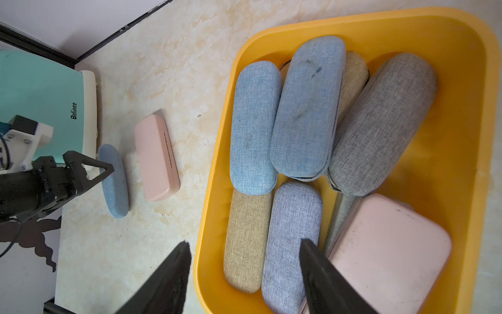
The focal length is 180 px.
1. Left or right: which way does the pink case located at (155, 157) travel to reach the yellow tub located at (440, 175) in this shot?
right
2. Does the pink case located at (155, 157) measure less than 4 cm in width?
No
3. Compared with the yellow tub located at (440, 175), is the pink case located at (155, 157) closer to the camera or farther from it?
farther
